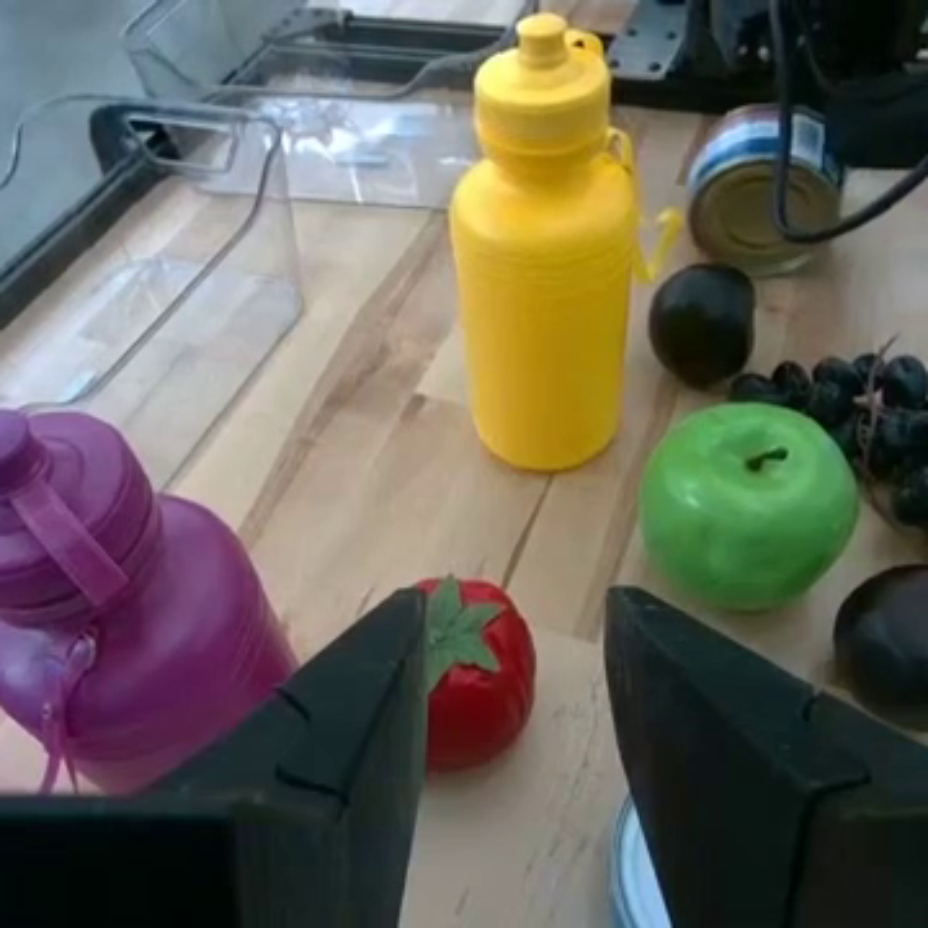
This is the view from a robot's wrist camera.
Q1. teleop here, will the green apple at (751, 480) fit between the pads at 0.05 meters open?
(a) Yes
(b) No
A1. b

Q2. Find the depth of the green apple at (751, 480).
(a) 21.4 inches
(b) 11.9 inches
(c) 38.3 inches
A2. b

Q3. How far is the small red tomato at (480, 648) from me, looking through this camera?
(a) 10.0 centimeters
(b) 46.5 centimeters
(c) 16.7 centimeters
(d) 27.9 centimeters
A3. d

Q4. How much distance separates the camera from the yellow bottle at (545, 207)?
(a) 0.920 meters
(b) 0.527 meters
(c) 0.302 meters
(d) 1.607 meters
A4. c

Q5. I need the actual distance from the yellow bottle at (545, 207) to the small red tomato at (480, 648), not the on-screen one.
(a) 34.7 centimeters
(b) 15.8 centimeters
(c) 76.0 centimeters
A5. b

